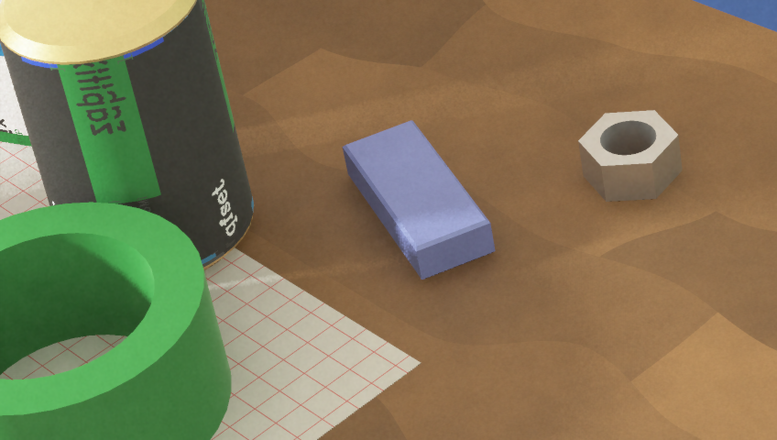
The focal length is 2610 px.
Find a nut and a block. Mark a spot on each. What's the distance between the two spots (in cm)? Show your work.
Nut: pixel (630, 156), depth ~ 95.5 cm
Block: pixel (419, 200), depth ~ 95.7 cm
Difference in the image plane ~ 7.9 cm
Depth difference = 95.7 - 95.5 = 0.2 cm
Straight-line distance = sqrt(difference in the image plane**2 + depth difference**2) = sqrt(7.9**2 + 0.2**2) = 7.9 cm
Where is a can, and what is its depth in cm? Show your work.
Pixel: (131, 111)
Edge pixels: (34, 152), (229, 104)
Size in pixels = sqrt((229 - 34)**2 + (152 - 104)**2) = 201 px
True size ~ 7.2 cm
Depth = focal length * true size / size in pixels = 2610 * 7.2 / 201 = 93.5 cm
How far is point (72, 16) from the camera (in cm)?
91.4
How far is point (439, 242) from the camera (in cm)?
93.8
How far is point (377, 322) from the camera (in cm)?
93.2
